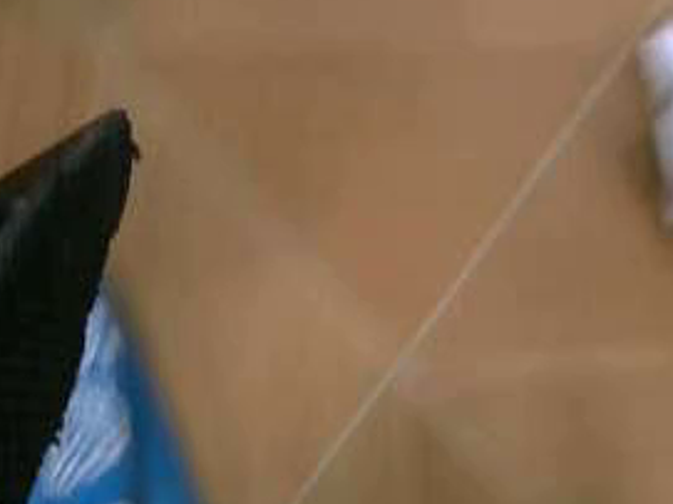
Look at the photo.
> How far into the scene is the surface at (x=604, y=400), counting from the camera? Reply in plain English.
The surface at (x=604, y=400) lies at roughly 33.0 cm from the camera.
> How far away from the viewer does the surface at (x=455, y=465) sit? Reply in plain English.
The surface at (x=455, y=465) appears at a camera distance of 32.1 cm.
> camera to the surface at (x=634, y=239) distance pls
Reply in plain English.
The surface at (x=634, y=239) appears at a camera distance of 36.0 cm.
